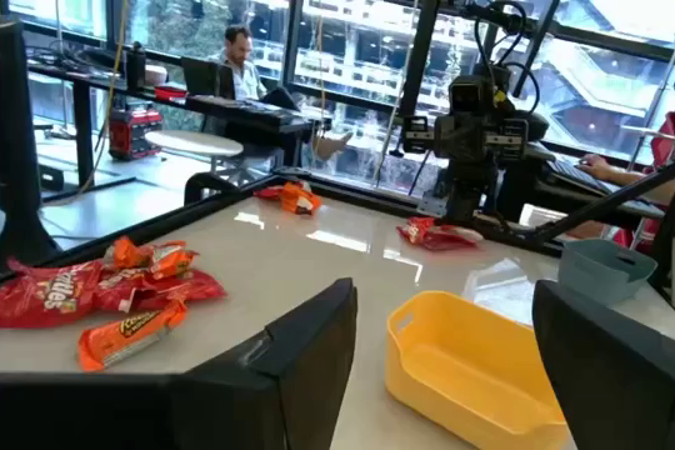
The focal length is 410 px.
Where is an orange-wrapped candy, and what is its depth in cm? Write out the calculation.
Location: (114, 341)
Endpoints: (127, 318), (140, 349)
Span in the image = sqrt((140 - 127)^2 + (349 - 318)^2) = 34 px
Real span: about 2.6 cm
Depth = focal length * real span / span in the image = 410 * 2.6 / 34 = 31.4 cm
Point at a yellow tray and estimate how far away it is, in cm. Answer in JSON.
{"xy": [464, 368], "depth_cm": 37.4}
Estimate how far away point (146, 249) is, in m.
0.39
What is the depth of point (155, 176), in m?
3.34
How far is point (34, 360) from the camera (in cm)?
28.6
